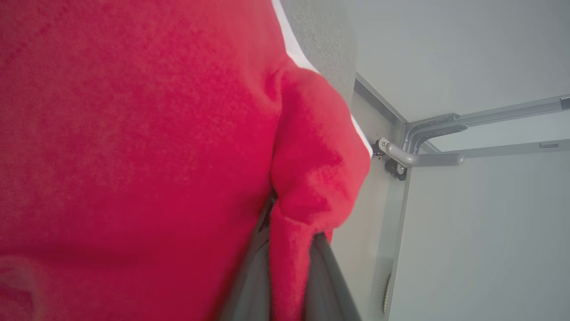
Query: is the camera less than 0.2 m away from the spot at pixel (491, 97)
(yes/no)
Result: no
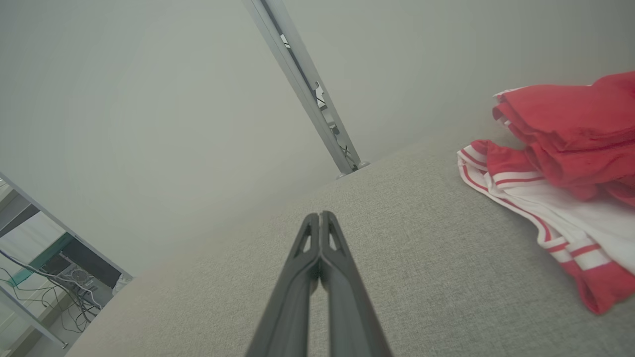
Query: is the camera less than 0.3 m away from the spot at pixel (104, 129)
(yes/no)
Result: no
